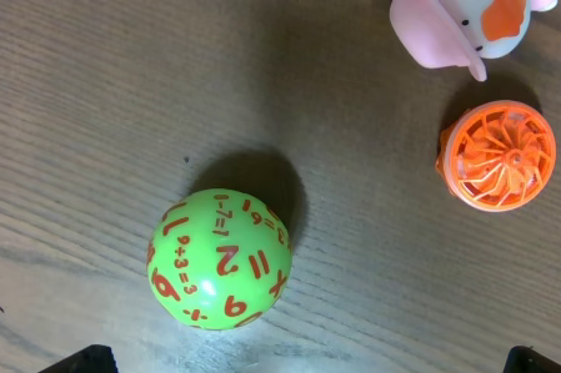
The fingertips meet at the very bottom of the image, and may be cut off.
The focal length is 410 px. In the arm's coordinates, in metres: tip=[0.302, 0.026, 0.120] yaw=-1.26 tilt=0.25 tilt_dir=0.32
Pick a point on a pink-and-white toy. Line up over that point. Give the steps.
Pink-and-white toy: pixel (455, 31)
Spot straight below the gripper: (300, 237)
Gap right in the image ≈ 0.061 m
Gap up in the image ≈ 0.096 m
Image right, in the arm's axes = (cos(yaw), sin(yaw)) = (cos(-1.26), sin(-1.26)) = (0.306, -0.952)
Image up, in the arm's axes = (-sin(yaw), cos(yaw)) = (0.952, 0.306)
Move = gap right × image right + gap up × image up = 0.061 × (0.306, -0.952) + 0.096 × (0.952, 0.306) = (0.110, -0.029) m
New position = tip + move = (0.302, 0.026) + (0.110, -0.029) = (0.412, -0.003) m
Length of the move = √(0.110² + (-0.029)²) = 0.114 m
Lined up already (within 0.02 m)? 0.114 ≥ 0.02, so no
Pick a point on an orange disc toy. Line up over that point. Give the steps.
Orange disc toy: pixel (496, 157)
Spot straight below the gripper: (300, 237)
Gap right in the image ≈ 0.090 m
Gap up in the image ≈ 0.046 m
Image right, in the arm's axes = (cos(yaw), sin(yaw)) = (cos(-1.26), sin(-1.26)) = (0.306, -0.952)
Image up, in the arm's axes = (-sin(yaw), cos(yaw)) = (0.952, 0.306)
Move = gap right × image right + gap up × image up = 0.090 × (0.306, -0.952) + 0.046 × (0.952, 0.306) = (0.071, -0.072) m
New position = tip + move = (0.302, 0.026) + (0.071, -0.072) = (0.373, -0.046) m
Length of the move = √(0.071² + (-0.072)²) = 0.101 m
Lined up already (within 0.02 m)? 0.101 ≥ 0.02, so no
